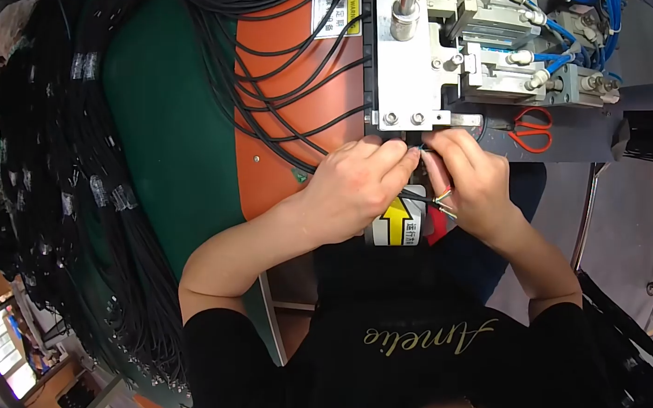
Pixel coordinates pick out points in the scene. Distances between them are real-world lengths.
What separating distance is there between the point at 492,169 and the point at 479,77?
0.083 metres

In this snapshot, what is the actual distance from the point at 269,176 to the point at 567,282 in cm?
38.8

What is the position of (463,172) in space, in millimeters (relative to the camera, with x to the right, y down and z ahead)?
(117, -25, 224)

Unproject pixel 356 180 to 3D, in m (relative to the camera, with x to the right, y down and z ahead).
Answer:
(0.024, -0.019, 0.223)

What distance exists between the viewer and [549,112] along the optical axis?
329mm

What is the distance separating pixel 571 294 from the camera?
250mm

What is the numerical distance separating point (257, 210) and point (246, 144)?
7.8 cm

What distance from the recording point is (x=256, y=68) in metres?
0.286

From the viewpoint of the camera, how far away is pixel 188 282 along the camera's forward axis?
0.308 meters

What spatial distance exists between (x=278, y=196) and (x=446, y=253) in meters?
0.303

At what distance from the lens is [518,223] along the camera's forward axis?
245mm

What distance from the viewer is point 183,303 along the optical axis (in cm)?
30.0

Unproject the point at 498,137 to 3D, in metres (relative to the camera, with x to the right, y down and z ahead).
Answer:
(0.256, -0.097, 0.363)

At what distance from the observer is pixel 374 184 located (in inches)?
8.80

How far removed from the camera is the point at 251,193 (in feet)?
1.080

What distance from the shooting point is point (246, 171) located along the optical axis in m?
0.325
